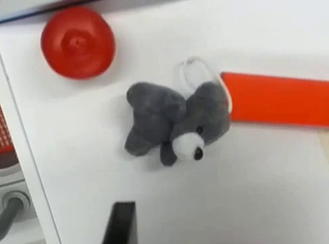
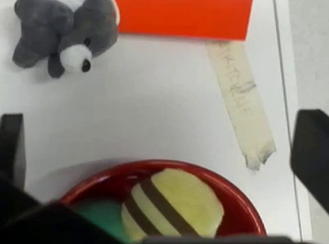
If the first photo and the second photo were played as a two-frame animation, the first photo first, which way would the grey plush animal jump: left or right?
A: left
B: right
A
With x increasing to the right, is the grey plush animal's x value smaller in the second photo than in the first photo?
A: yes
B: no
A
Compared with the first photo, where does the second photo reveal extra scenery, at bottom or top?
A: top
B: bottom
B
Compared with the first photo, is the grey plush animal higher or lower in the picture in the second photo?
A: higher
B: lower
A
